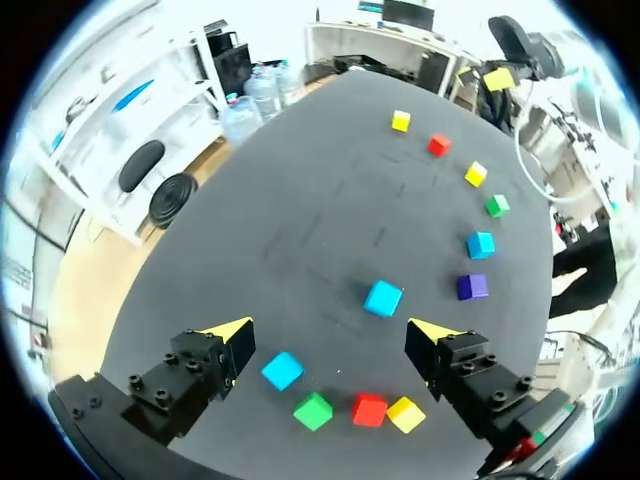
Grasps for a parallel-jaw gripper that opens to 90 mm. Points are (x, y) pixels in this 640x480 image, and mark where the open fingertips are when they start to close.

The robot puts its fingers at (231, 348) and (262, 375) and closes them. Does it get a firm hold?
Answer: No

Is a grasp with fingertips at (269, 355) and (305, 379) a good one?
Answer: Yes

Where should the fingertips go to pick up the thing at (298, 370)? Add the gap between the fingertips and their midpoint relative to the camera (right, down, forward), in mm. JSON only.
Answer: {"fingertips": [[269, 352], [302, 384]], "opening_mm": 53, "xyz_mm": [-49, 138, 202]}

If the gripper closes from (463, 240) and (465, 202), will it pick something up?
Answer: No

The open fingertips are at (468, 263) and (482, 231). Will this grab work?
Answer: Yes

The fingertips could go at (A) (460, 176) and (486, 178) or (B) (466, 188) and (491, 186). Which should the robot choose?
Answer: A

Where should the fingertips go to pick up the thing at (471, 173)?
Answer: [[463, 168], [484, 185]]

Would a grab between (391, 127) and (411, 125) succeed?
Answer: Yes

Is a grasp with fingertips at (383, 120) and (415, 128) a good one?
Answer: Yes

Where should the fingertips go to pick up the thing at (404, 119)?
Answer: [[387, 121], [411, 127]]

